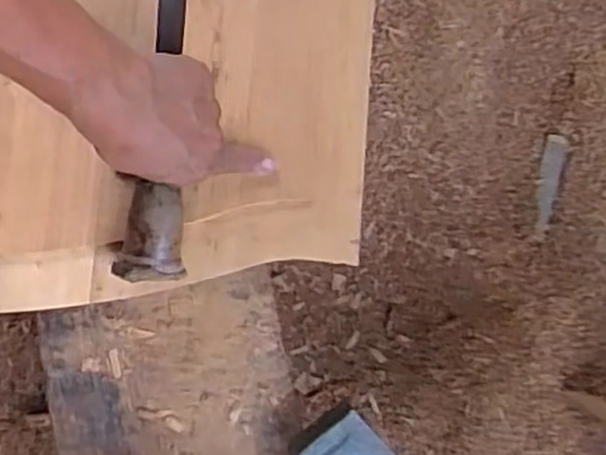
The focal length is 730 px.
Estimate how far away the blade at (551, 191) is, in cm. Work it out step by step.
Edges: (560, 134), (537, 234)
True size: about 11.4 cm
Size in the image = sqrt((560 - 537)^2 + (234 - 134)^2) = 103 px
Distance from the camera = focal length * true size / size in the image = 730 * 11.4 / 103 = 80.8 cm
